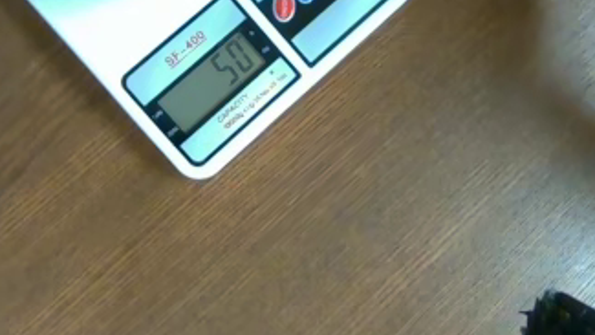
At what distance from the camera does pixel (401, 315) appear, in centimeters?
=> Roughly 30.6 centimeters from the viewpoint.
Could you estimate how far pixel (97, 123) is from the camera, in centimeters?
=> The camera is 29.0 centimeters from pixel (97, 123).
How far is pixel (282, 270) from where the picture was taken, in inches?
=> Somewhere near 11.8 inches.
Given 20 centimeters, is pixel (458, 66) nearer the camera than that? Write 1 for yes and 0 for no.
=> 0
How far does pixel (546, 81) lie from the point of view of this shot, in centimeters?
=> Its depth is about 32.4 centimeters.
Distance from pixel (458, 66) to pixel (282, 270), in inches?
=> roughly 5.5 inches
